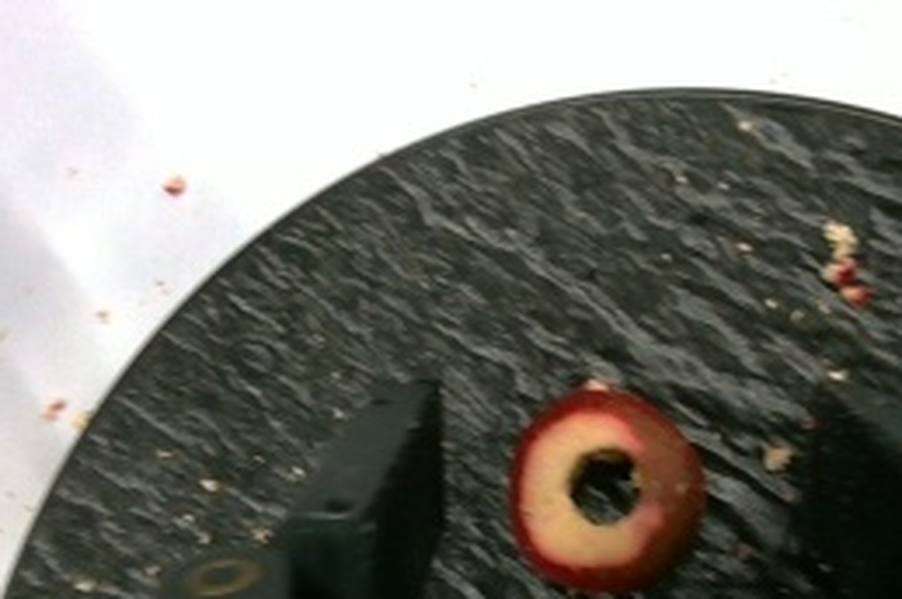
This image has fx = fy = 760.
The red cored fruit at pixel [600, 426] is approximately 2.7 cm in width.
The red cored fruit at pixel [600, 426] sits 10.7 cm from the camera.
